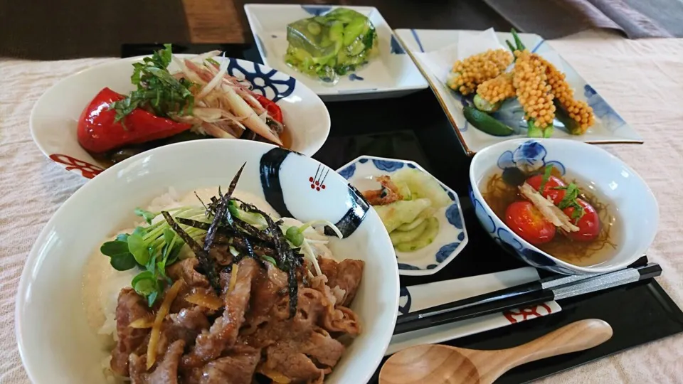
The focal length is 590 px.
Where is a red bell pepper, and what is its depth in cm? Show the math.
Location: (117, 132)
Edges: (79, 124), (188, 128)
Apparent size = √((188 − 79)² + (128 − 124)²) = 109 px
Physical size ≈ 5.8 cm
Distance from the camera = focal length × physical size / apparent size = 590 × 5.8 / 109 = 31.4 cm
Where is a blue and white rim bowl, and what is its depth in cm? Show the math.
Location: (117, 77)
Edges: (31, 114), (321, 101)
Apparent size = √((321 − 31)² + (114 − 101)²) = 290 px
Physical size ≈ 16.7 cm
Distance from the camera = focal length × physical size / apparent size = 590 × 16.7 / 290 = 34.0 cm
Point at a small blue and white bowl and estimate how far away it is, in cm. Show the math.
Location: (589, 173)
Edges: (469, 167), (657, 222)
Apparent size = √((657 − 469)² + (222 − 167)²) = 196 px
Physical size ≈ 11.5 cm
Distance from the camera = focal length × physical size / apparent size = 590 × 11.5 / 196 = 34.6 cm
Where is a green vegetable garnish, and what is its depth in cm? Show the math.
Location: (151, 251)
Edges: (131, 282), (196, 208)
Apparent size = √((196 − 131)² + (282 − 208)²) = 98 px
Physical size ≈ 3.9 cm
Distance from the camera = focal length × physical size / apparent size = 590 × 3.9 / 98 = 23.5 cm
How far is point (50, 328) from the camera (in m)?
0.217
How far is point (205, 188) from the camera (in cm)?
27.8
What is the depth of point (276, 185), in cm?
27.9
